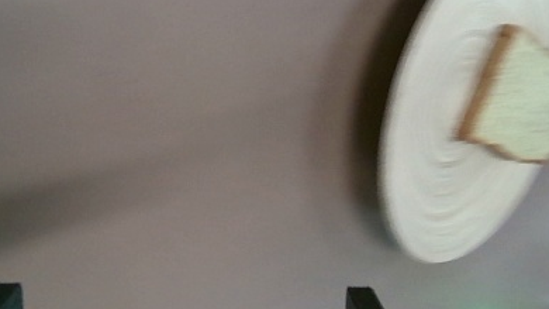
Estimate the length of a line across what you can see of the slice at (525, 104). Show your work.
Actual size: about 10.9 cm
Endpoints: (505, 157), (548, 50)
Size in the image = sqrt((548 - 505)^2 + (157 - 50)^2) = 115 px
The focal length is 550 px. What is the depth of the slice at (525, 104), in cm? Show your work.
Depth = focal length * actual size / size in the image = 550 * 10.9 / 115 = 52.1 cm
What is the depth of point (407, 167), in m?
0.453
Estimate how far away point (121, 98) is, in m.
0.297
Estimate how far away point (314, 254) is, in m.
0.445
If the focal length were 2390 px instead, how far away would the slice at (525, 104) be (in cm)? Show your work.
Depth = focal length * actual size / size in the image = 2390 * 10.9 / 115 = 226.5 cm
